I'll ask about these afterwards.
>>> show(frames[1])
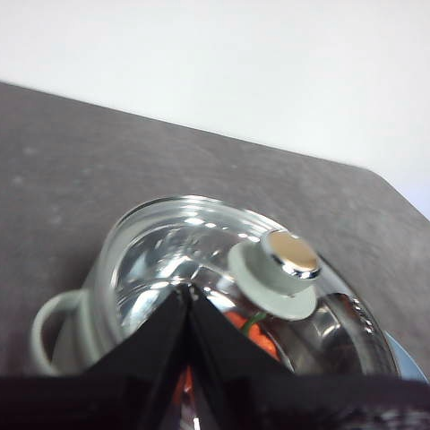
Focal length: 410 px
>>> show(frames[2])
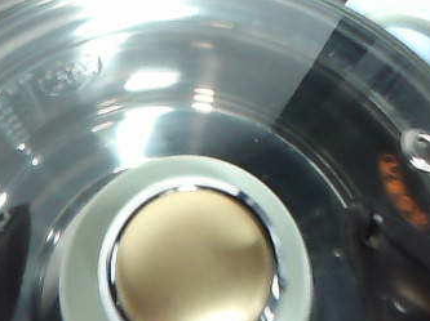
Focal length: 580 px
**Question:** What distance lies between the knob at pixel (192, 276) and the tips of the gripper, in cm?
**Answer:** 1.6 centimeters

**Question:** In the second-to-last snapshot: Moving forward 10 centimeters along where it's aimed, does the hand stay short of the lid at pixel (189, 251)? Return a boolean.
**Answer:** true

